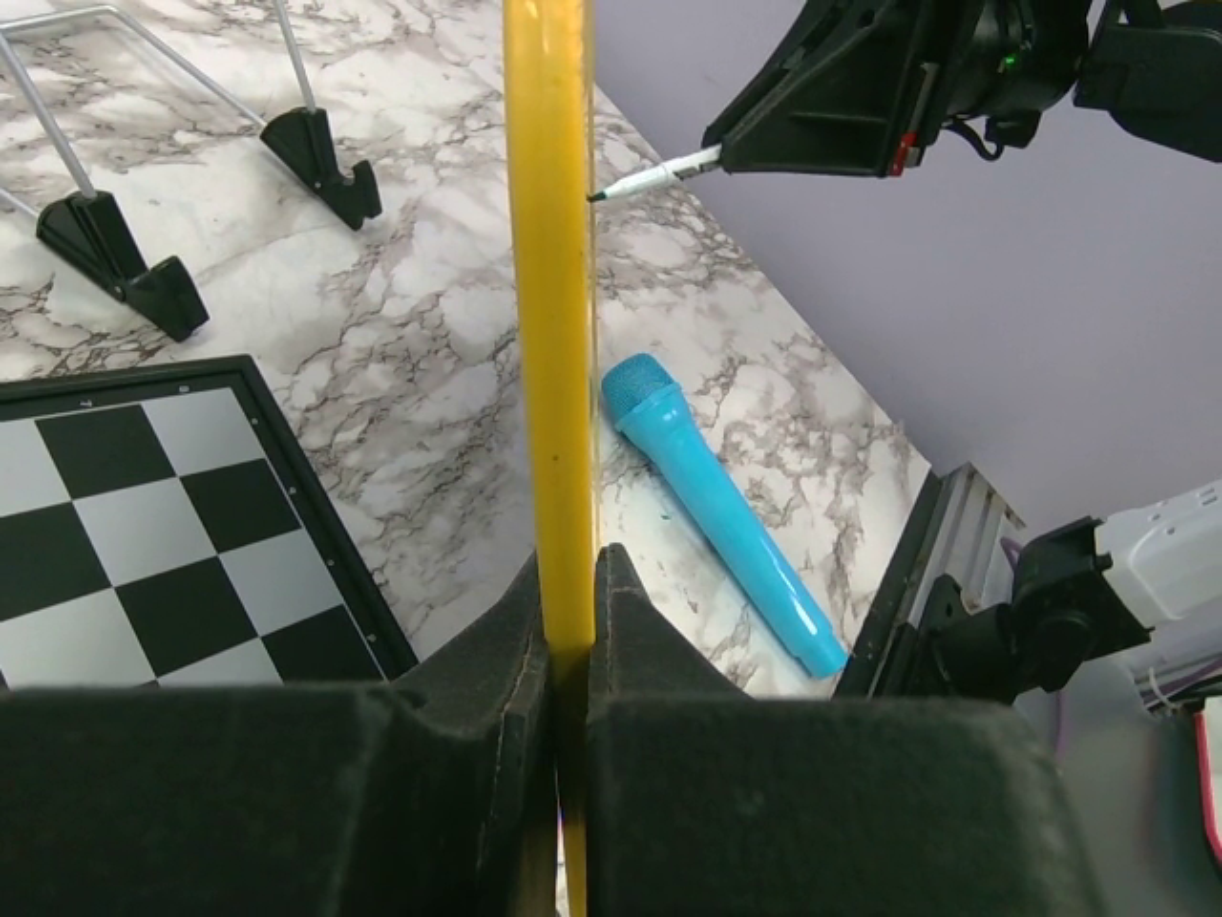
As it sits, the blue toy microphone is 4cm tall.
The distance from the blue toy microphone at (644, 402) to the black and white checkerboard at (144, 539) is 28cm.
